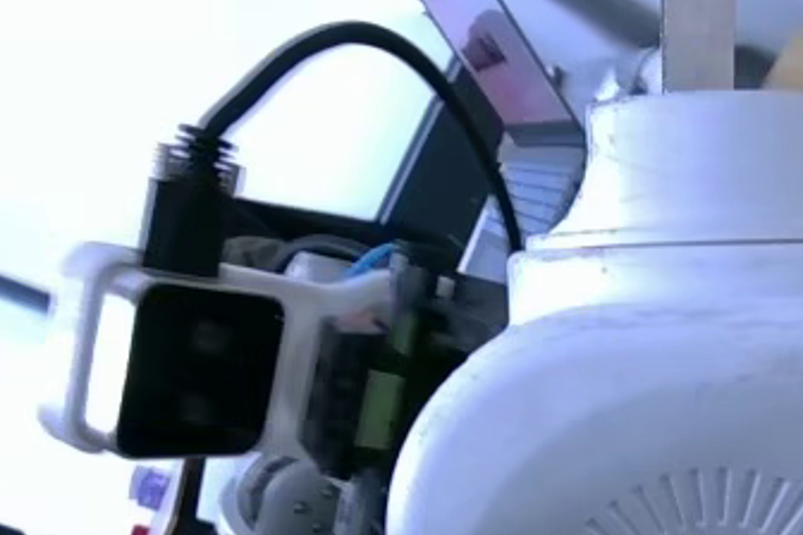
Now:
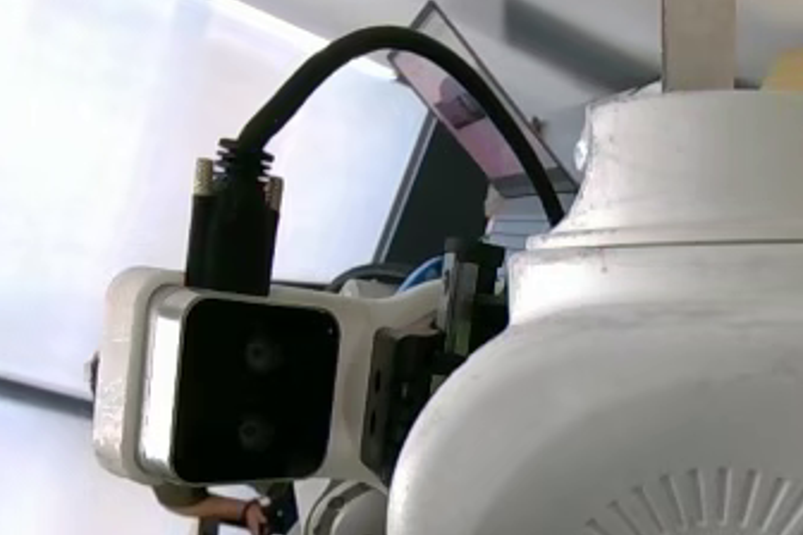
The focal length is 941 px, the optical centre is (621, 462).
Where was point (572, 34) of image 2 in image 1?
out of view
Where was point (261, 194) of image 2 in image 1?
moved
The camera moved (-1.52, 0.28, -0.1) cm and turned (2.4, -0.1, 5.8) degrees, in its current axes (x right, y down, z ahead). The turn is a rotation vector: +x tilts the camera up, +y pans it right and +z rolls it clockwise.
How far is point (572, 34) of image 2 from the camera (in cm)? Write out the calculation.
Match in image 1: out of view, so can't triangulate
Depth ≈ 91.8 cm
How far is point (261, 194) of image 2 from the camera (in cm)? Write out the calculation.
Match in image 1: it moved, so can't triangulate
Depth ≈ 20.8 cm
